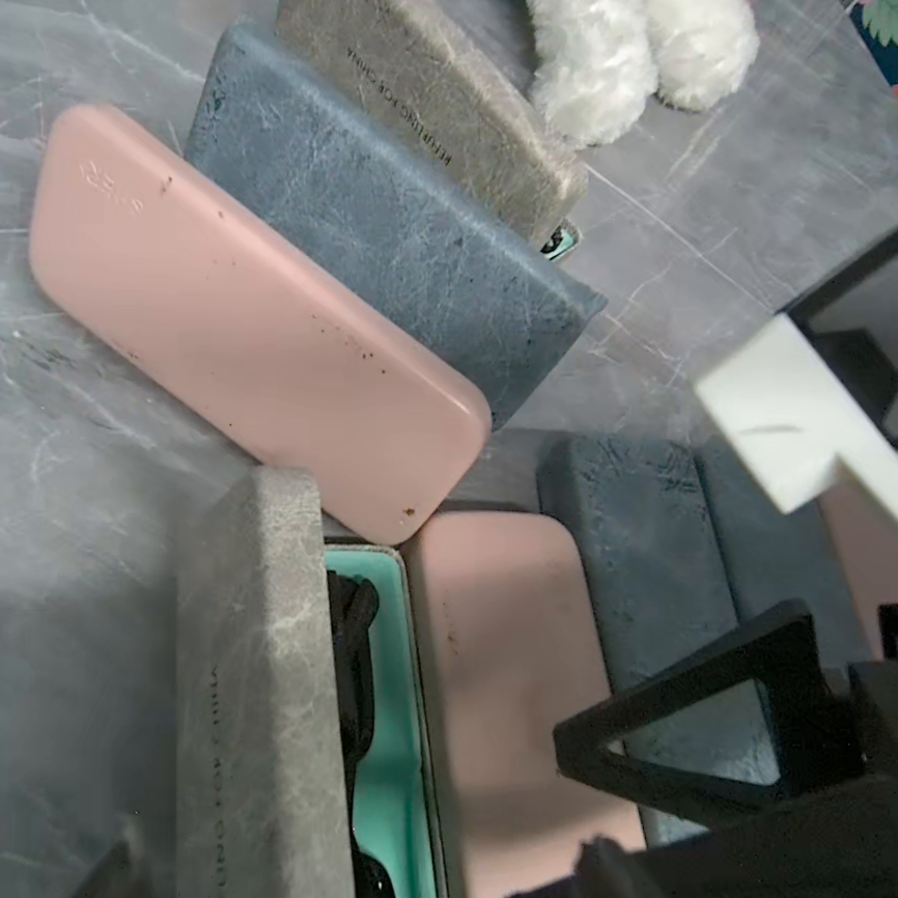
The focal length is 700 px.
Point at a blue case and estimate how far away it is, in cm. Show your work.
Pixel: (364, 205)
Opposite edges: (205, 84), (554, 365)
Size in the image = √((554 - 205)² + (365 - 84)²) = 448 px
Actual size ≈ 16.2 cm
Depth = focal length · actual size / size in the image = 700 · 16.2 / 448 = 25.3 cm
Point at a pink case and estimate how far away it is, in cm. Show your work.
Pixel: (157, 261)
Opposite edges: (41, 171), (450, 489)
Size in the image = √((450 - 41)² + (489 - 171)²) = 518 px
Actual size ≈ 16.3 cm
Depth = focal length · actual size / size in the image = 700 · 16.3 / 518 = 22.0 cm
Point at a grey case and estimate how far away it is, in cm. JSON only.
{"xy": [364, 24], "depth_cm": 29.3}
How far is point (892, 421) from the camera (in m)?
0.126
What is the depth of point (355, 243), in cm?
26.2
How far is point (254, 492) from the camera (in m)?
0.183
